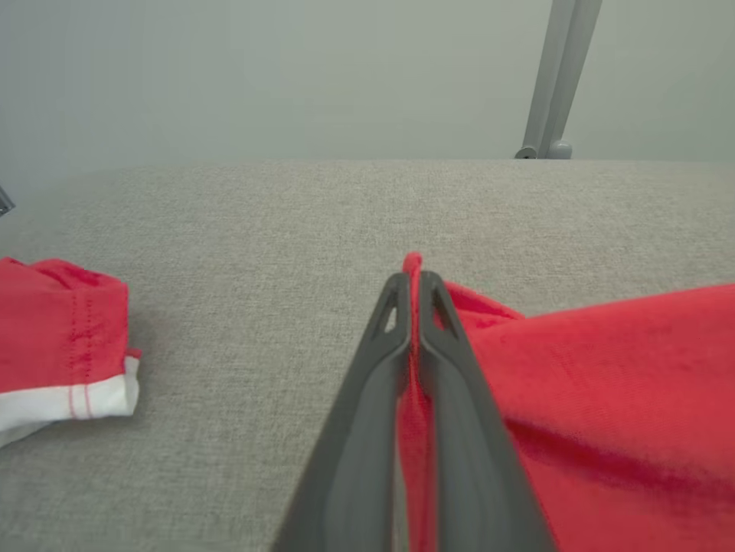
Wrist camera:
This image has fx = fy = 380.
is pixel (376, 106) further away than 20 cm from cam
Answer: Yep.
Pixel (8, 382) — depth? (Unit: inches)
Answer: 5.3 in.
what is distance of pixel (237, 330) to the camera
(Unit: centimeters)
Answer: 17.8 cm.
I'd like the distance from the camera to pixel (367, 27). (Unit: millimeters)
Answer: 470 mm.
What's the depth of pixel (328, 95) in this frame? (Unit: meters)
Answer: 0.531 m.
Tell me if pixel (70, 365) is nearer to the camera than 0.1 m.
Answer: Nope.
